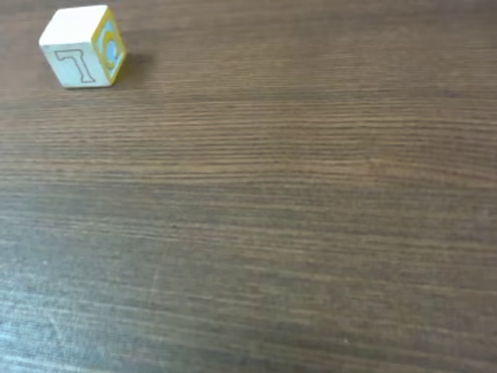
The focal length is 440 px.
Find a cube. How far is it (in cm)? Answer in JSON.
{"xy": [80, 42], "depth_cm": 21.5}
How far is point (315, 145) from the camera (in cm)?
18.6
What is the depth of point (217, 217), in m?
0.18
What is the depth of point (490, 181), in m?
0.16
